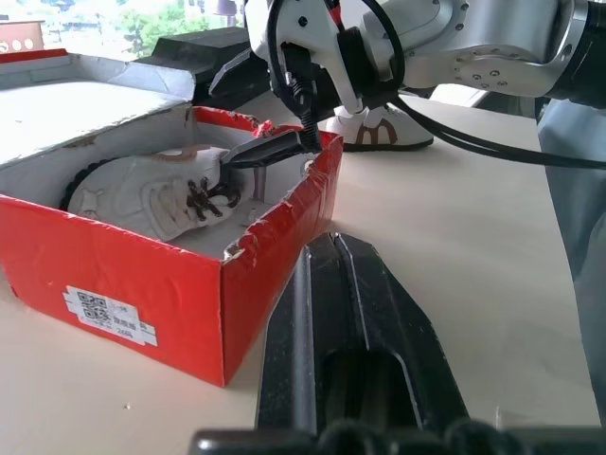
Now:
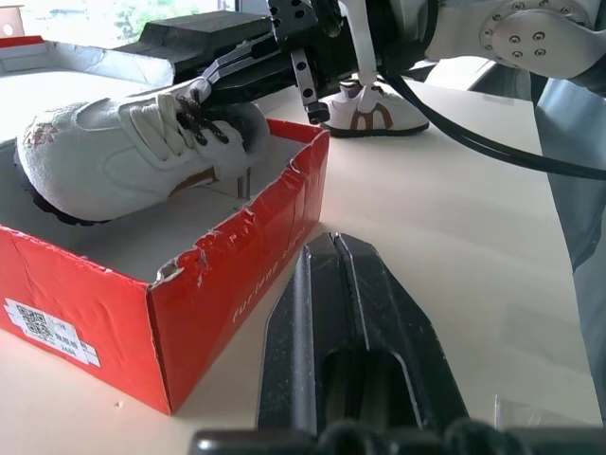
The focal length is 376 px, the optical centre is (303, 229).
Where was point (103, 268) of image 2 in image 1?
[178, 249]
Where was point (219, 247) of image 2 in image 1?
[266, 234]
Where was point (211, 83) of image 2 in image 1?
moved
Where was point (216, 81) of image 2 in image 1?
moved
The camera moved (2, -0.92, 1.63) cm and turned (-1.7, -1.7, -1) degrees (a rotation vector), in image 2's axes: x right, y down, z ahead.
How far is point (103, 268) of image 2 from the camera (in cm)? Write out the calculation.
In image 1: (178, 249)
Lens distortion: small
Corrected for the turn = (178, 249) rotated by (1.7, 1.7, 1) degrees = (190, 236)
Parallax in x = 190 - 103 = 87 px
Pixels from centre = 190 - 303 = -113 px
Depth = (focal length * move right - pixels from centre * move ahead) / parallax = (376 * 2 - (-113) * 1.63) / 87 = (752 - (-184.19)) / 87 = 936.19 / 87 = 10.8 cm
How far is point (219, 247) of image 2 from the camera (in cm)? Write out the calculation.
In image 1: (266, 234)
Lens distortion: small
Corrected for the turn = (266, 234) rotated by (1.7, 1.7, 1) degrees = (277, 222)
Parallax in x = 277 - 219 = 58 px
Pixels from centre = 277 - 303 = -26 px
Depth = (focal length * move right - pixels from centre * move ahead) / parallax = (376 * 2 - (-26) * 1.63) / 58 = (752 - (-42.38)) / 58 = 794.38 / 58 = 13.7 cm
